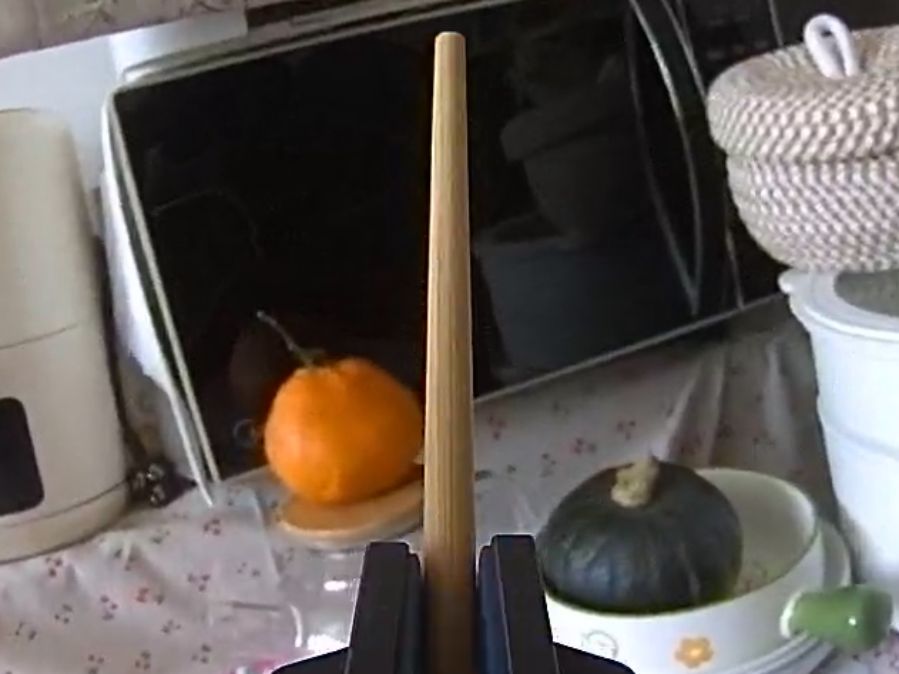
The physical width of the dark squash at (646, 536) comes out to 0.102 m.
Of the dark squash at (646, 536) and the wooden chopstick at (448, 466), the camera is closer to the wooden chopstick.
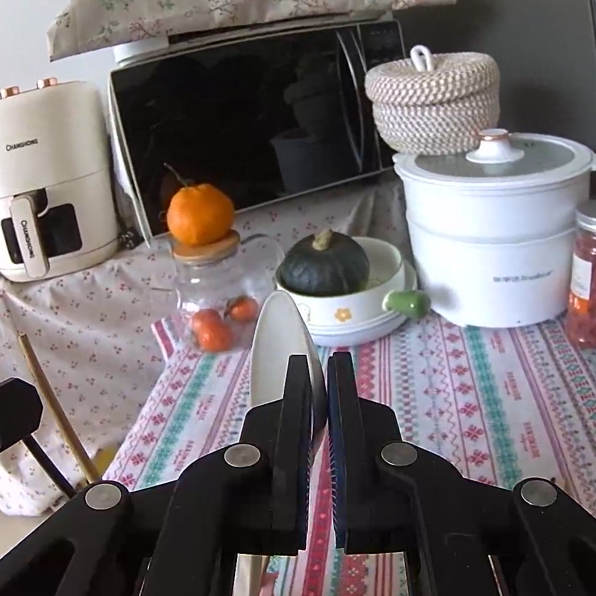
The physical width of the squash at (325, 262) comes out to 0.102 m.
